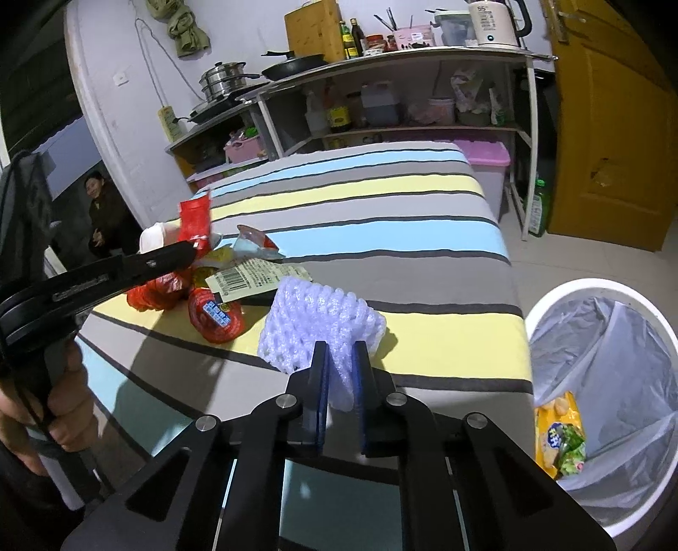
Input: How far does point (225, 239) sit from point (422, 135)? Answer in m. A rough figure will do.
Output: Just about 1.05 m.
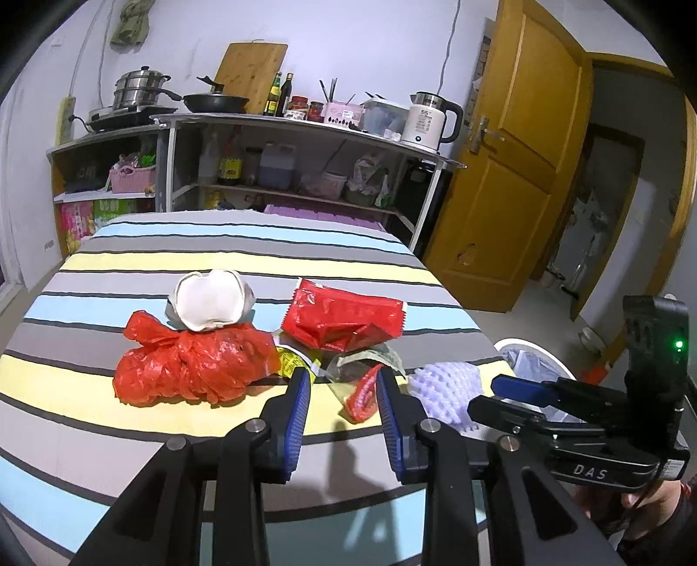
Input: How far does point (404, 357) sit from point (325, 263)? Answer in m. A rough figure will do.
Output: Just about 0.18 m.
